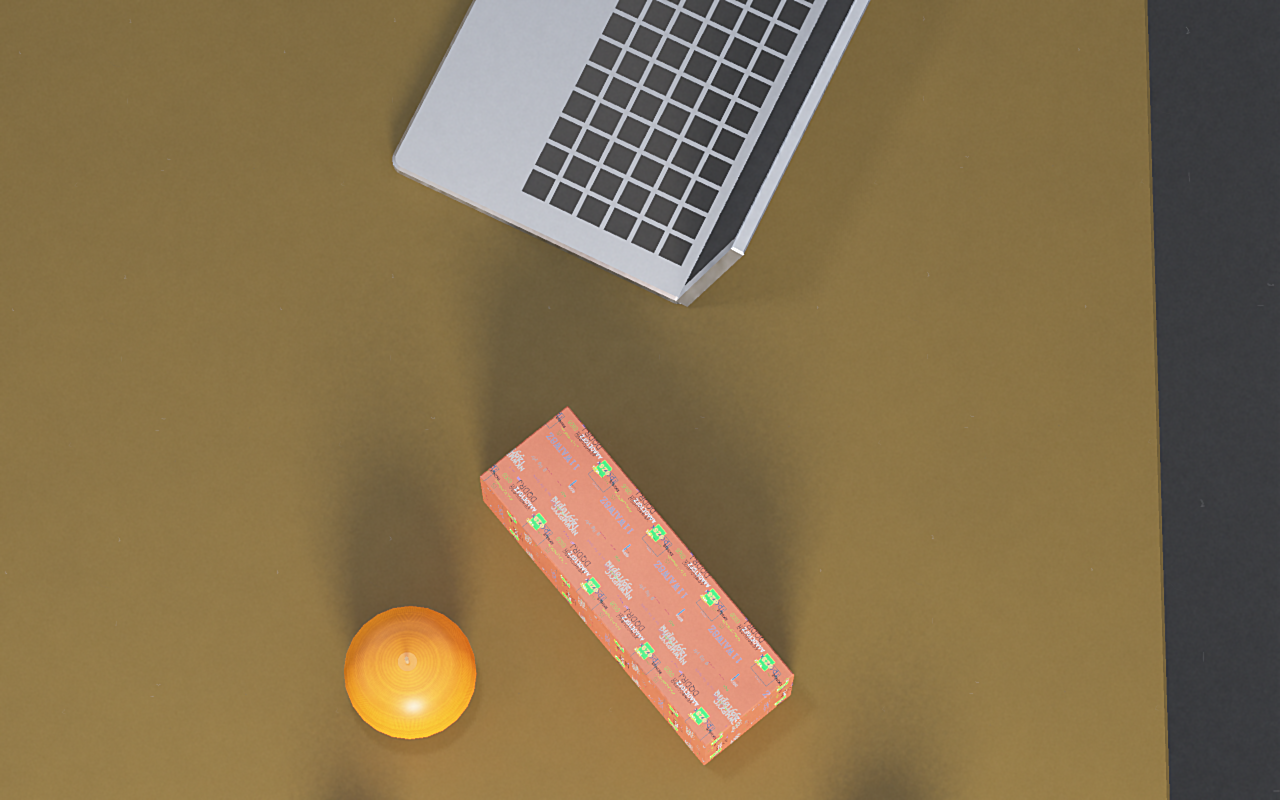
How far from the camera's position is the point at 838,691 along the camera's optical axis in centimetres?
300.2

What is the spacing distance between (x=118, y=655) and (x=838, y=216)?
0.525 metres

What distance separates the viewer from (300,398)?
3.044 m

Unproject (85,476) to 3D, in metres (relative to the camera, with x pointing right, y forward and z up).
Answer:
(-0.343, 3.033, -0.047)

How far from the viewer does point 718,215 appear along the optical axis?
3058 mm

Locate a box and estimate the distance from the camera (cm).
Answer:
(636, 585), 294.2 cm

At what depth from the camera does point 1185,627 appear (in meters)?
3.920

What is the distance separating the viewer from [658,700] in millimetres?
2963

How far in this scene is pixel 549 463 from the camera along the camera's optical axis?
2.959 m

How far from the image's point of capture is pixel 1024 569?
301.9 cm

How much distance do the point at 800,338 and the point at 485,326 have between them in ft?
0.645

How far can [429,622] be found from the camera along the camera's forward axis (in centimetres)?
294.7

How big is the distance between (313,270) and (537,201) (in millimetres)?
147

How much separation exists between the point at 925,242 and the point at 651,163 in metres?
0.179

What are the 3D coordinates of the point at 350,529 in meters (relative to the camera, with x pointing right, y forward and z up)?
(-0.179, 3.025, -0.080)
